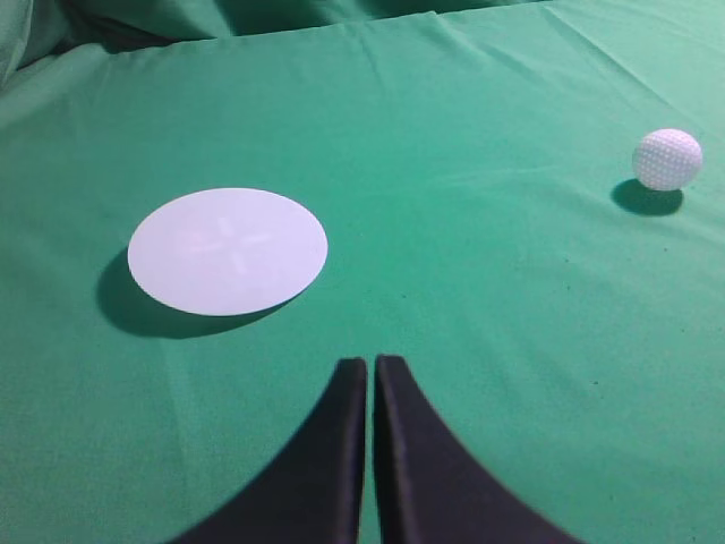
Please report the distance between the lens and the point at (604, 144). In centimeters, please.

Roughly 43 centimeters from the viewpoint.

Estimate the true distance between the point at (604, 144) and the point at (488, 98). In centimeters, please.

I get 12 centimeters.

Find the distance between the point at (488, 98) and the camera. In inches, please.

It's roughly 20 inches from the lens.

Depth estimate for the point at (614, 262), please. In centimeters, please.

Looks like 33 centimeters.

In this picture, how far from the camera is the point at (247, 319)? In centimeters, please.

31 centimeters, roughly.

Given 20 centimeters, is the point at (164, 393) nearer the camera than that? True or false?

False

